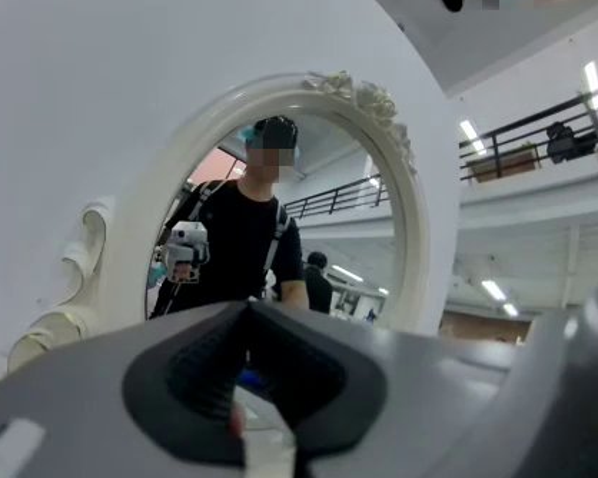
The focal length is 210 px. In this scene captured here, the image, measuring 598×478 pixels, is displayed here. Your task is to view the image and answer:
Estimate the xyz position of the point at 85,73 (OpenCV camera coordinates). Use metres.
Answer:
(-0.299, -0.232, 0.151)

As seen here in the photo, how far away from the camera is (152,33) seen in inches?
7.73

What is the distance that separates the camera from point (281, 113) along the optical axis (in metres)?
0.303

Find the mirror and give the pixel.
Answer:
(279, 215)

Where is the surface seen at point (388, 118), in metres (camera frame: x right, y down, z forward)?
(0.188, -0.226, 0.386)

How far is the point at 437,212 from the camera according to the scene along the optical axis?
1.879 ft

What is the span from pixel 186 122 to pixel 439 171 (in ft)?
2.257

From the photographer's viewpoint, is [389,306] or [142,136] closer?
[142,136]

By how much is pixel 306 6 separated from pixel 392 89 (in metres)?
0.319

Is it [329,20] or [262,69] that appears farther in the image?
[329,20]

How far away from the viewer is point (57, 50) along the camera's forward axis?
0.115m

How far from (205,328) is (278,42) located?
1.561ft

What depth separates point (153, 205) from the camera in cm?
20.4

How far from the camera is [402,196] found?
0.455m

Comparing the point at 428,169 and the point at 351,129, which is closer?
the point at 351,129

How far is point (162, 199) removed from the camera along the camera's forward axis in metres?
0.210

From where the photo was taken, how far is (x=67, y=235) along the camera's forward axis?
0.163 m

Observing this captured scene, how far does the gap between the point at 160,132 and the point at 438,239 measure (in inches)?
26.51
